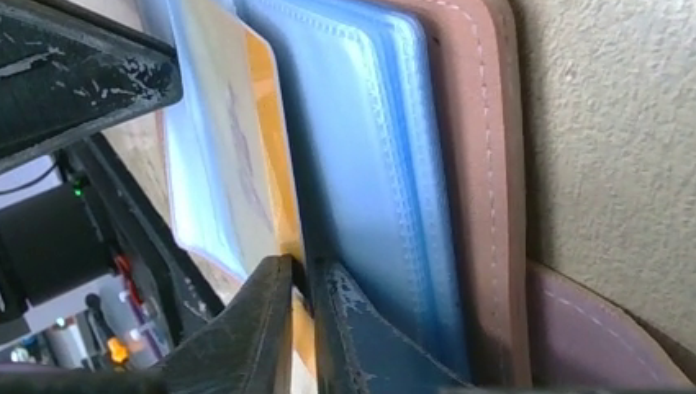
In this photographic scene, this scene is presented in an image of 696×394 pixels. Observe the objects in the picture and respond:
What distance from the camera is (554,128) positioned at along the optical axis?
0.089 m

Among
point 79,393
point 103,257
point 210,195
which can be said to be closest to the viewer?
point 79,393

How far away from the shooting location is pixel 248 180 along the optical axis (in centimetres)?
16.3

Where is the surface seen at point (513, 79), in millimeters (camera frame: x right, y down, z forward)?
(20, -15, 87)

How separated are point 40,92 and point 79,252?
247 mm

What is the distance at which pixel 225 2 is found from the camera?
5.41 inches

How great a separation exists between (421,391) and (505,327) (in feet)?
0.091

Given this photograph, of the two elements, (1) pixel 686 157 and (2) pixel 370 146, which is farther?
(2) pixel 370 146

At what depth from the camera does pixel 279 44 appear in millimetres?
127

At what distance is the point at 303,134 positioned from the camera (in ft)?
0.429

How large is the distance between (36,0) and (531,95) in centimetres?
14.2

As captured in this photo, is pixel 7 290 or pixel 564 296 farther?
pixel 7 290

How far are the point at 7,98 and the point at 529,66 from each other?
14.4cm

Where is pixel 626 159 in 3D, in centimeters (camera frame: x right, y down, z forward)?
(3.1, -0.4, 8.1)

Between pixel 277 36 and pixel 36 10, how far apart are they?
81 mm

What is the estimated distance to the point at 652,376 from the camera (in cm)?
8.9

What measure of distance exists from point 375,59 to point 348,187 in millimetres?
30

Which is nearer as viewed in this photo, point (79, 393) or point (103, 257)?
point (79, 393)

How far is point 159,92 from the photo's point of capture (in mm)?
190

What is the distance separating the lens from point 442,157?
0.327ft

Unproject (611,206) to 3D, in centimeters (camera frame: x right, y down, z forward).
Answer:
(3.1, 0.1, 8.6)

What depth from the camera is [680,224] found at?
0.079 m

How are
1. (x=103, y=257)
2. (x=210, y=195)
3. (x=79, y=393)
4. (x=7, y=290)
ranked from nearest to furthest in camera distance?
(x=79, y=393) < (x=210, y=195) < (x=7, y=290) < (x=103, y=257)
